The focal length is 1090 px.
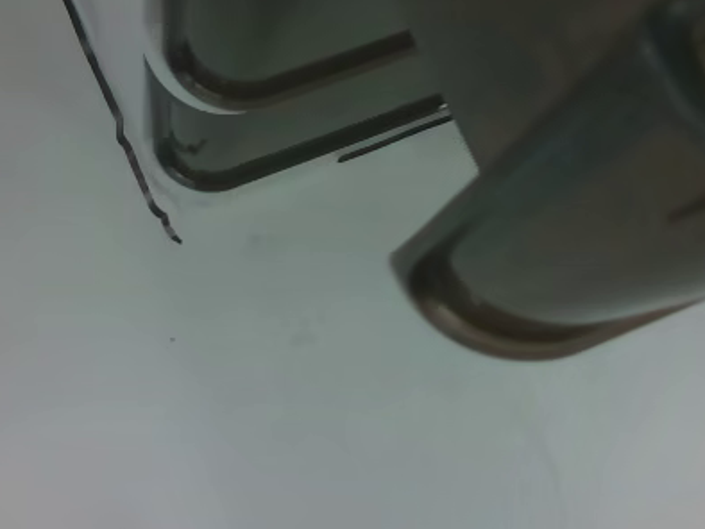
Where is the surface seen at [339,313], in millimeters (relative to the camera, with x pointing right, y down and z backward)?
(-4, 15, -343)

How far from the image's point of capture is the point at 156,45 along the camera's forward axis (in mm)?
224

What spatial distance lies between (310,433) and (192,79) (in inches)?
5.81

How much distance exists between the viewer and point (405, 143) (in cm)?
34.5

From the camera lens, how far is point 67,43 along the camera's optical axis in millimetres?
341

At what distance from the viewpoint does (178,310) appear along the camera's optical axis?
0.341 m

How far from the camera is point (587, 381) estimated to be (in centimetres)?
34.6

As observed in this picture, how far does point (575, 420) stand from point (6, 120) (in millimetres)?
201

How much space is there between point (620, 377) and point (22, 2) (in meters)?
0.221

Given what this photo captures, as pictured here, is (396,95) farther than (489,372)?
No

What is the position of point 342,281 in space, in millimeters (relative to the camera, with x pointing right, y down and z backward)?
(-3, 5, -343)

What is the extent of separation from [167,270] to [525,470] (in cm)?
12.7

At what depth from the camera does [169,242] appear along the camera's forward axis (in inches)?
13.41

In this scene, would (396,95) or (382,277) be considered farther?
(382,277)

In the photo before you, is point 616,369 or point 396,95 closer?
point 396,95

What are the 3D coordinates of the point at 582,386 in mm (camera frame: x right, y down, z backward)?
(70, 38, -346)

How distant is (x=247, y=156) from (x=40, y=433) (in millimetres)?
112

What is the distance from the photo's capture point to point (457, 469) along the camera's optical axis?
34.4 cm

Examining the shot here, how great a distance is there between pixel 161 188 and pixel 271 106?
0.098 metres

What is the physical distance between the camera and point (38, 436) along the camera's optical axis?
0.338 meters

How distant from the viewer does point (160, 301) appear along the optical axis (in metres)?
0.340
